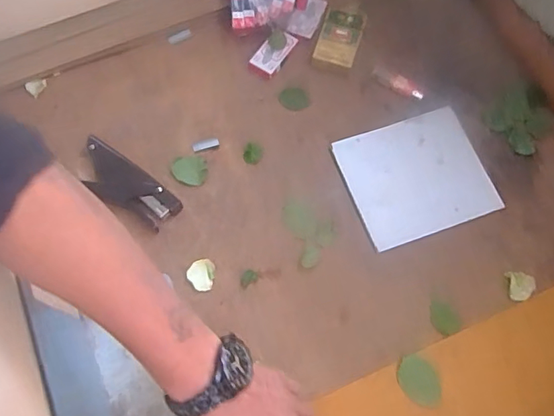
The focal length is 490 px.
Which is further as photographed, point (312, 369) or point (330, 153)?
point (330, 153)

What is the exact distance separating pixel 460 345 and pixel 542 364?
88mm

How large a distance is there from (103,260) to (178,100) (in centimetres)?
39.3

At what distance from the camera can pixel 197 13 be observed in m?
0.704

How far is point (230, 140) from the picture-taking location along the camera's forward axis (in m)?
0.651

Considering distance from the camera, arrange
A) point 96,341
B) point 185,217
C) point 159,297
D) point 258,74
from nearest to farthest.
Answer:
point 159,297 < point 96,341 < point 185,217 < point 258,74

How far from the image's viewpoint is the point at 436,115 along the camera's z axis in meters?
0.660

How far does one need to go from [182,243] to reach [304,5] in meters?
0.372

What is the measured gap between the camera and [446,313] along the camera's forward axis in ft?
1.880

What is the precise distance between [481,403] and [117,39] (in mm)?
650

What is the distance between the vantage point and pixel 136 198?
0.602m

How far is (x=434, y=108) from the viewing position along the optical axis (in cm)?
66.4

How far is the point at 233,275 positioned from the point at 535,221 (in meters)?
0.378

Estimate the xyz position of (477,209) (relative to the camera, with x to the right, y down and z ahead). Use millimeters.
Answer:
(250, 1, 614)

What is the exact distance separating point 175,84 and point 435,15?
40.1 cm

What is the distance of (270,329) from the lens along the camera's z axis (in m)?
0.571

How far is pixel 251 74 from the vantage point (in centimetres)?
68.9

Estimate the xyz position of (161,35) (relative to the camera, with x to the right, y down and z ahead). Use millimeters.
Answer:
(-165, -246, 701)

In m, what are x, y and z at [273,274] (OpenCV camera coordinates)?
(-0.004, 0.080, 0.592)

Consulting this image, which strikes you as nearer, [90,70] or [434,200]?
[434,200]

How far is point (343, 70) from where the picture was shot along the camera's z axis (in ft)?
2.232

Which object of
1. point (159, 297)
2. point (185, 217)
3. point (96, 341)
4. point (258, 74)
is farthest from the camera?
point (258, 74)
